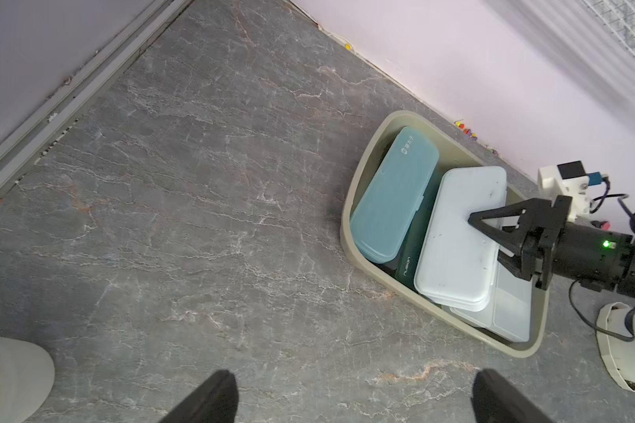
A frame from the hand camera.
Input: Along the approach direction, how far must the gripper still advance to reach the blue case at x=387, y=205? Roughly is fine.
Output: About 28 centimetres, forward only.
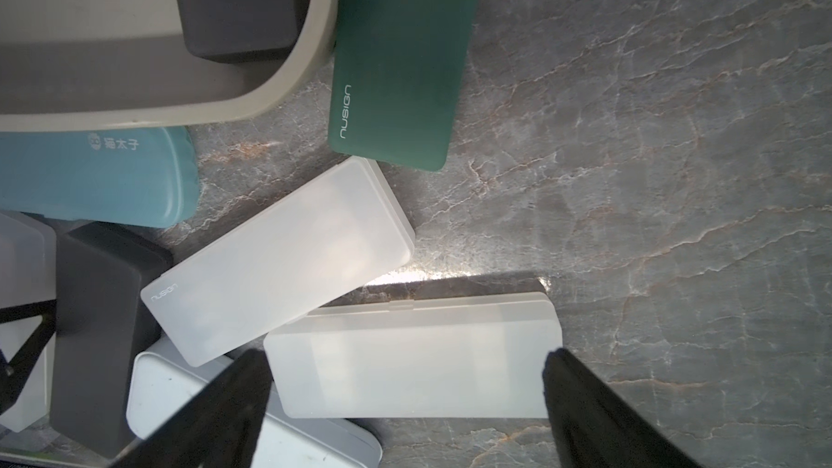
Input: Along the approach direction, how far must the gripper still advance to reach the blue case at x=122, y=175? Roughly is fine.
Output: About 13 centimetres, forward only.
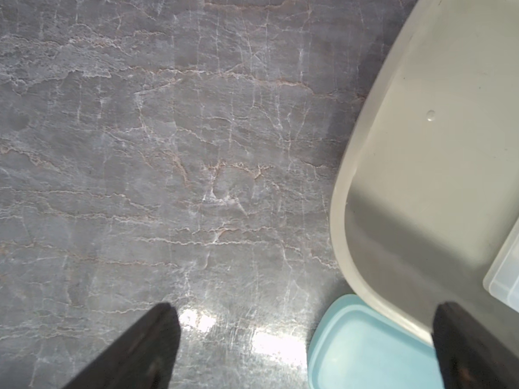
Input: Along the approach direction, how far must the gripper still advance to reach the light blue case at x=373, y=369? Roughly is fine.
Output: About 7 centimetres, forward only.
